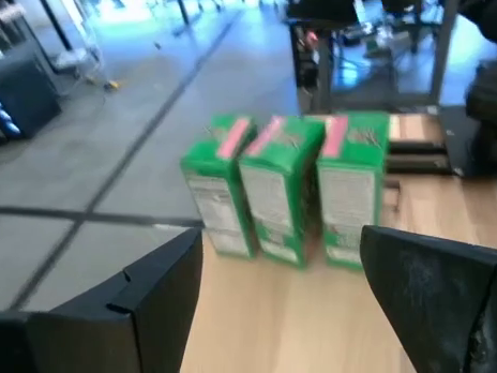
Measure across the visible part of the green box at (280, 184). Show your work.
True span ≈ 12.8 cm
Edges: (277, 258), (283, 117)
Span in the image = sqrt((283 - 277)^2 + (258 - 117)^2) = 141 px
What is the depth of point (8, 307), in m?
1.620
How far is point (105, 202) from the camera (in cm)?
208.5
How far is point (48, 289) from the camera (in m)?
1.649
